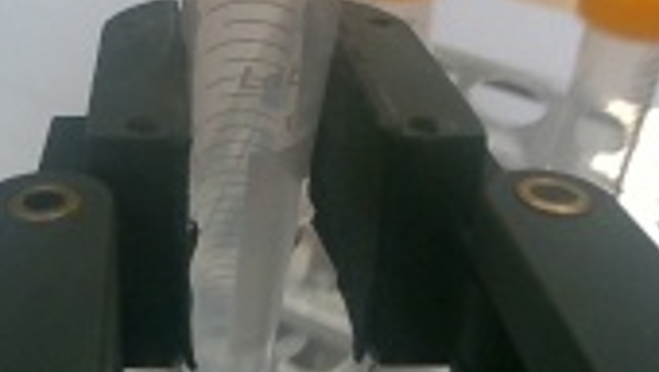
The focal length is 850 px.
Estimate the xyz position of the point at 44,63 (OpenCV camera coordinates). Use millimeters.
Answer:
(-117, -50, 332)

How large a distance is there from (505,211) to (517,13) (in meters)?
0.331

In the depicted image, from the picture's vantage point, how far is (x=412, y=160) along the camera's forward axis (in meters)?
0.079

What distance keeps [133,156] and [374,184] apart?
0.90 inches

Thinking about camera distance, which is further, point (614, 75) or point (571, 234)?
point (614, 75)

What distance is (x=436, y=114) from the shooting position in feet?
0.268

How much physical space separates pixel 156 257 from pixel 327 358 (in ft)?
0.360

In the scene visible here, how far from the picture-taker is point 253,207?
97mm

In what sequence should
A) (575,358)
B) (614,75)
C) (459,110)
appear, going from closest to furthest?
1. (575,358)
2. (459,110)
3. (614,75)

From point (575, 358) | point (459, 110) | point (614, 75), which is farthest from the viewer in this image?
point (614, 75)

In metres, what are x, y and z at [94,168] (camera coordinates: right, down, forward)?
(-0.021, -0.002, 0.075)

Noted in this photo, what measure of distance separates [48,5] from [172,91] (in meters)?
0.308

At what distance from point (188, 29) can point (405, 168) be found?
2.5 centimetres

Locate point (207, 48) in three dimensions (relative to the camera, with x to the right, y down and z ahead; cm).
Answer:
(-1.2, -1.3, 8.1)

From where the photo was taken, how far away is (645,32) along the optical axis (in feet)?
0.567

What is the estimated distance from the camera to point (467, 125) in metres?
0.081

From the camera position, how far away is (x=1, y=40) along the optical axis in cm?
34.0

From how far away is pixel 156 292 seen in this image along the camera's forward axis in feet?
0.265

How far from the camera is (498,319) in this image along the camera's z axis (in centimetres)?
7.7

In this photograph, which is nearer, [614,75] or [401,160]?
[401,160]

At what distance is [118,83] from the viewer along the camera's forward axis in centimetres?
8.2
